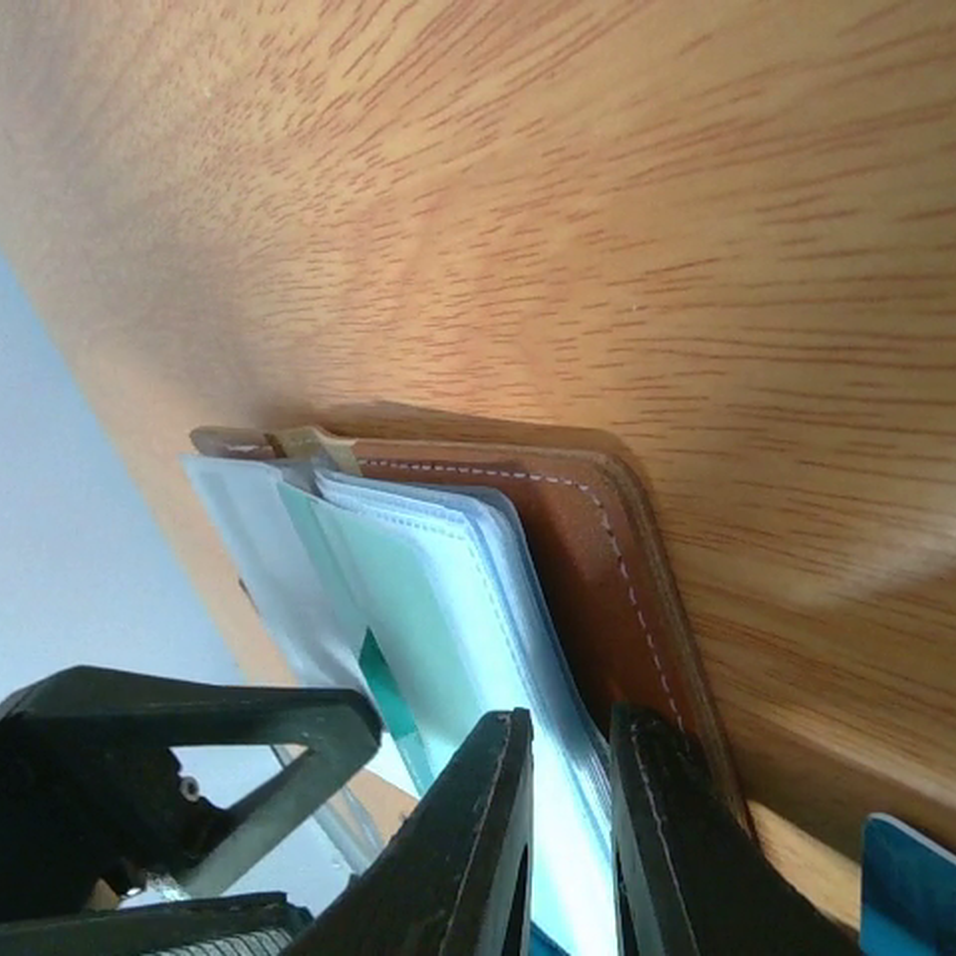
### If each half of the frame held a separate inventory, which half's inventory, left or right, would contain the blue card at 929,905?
right

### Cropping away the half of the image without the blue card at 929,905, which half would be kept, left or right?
right

